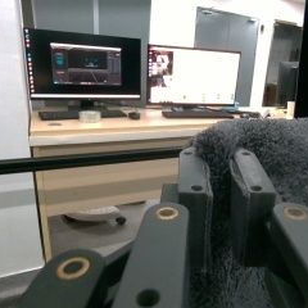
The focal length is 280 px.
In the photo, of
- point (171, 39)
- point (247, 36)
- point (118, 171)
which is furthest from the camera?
point (247, 36)

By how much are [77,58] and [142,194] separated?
2.689 feet

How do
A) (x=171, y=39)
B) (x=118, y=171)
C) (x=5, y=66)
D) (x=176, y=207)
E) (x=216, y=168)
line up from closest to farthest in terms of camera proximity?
(x=176, y=207)
(x=216, y=168)
(x=5, y=66)
(x=118, y=171)
(x=171, y=39)

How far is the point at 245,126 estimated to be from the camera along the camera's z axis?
116 millimetres

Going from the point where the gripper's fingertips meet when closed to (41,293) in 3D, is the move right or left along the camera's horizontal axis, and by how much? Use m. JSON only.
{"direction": "left", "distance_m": 0.043}

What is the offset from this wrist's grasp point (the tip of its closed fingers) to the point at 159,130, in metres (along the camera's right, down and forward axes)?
(0.010, -0.126, 1.288)

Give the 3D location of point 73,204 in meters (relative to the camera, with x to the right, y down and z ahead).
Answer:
(-0.381, 0.245, 1.395)

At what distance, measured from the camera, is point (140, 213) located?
2.014 meters

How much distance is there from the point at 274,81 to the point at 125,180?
506.9 centimetres

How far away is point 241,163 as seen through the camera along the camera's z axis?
0.298ft

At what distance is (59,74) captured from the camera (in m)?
1.563

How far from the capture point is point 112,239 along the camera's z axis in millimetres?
1723

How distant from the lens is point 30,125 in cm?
128.6

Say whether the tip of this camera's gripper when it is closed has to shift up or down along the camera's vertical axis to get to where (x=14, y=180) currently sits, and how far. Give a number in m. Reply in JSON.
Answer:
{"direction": "down", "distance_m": 0.103}

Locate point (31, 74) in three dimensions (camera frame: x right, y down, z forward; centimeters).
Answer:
(-62.7, -40.8, 151.7)

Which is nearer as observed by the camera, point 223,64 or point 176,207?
point 176,207

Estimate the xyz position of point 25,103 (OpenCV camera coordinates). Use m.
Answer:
(-0.502, -0.199, 1.158)

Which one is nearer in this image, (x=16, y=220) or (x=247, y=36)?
(x=16, y=220)

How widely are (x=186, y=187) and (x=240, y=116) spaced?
5.684ft

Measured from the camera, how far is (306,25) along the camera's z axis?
1.222 m

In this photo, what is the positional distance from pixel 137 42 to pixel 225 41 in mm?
3660

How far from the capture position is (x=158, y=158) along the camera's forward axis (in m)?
1.094

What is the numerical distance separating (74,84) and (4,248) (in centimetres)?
88.5

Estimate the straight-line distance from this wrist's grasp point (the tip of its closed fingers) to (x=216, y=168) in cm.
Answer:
1.2

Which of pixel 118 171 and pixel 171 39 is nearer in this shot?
pixel 118 171

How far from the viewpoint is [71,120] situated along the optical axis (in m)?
1.423

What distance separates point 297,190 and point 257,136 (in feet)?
0.128
